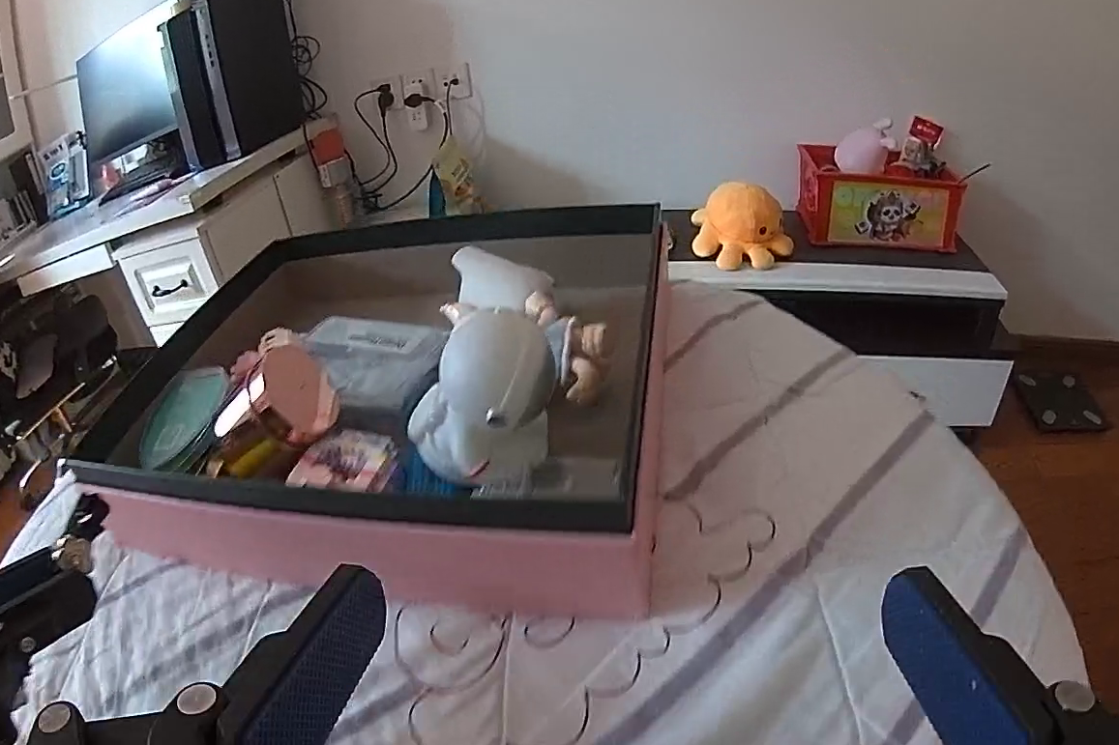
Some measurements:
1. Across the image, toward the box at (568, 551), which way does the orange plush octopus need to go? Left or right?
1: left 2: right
1
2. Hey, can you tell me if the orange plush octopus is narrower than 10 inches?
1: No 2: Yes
2
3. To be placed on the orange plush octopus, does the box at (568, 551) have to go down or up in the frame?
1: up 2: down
1
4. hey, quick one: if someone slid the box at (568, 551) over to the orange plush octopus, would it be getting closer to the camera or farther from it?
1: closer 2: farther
2
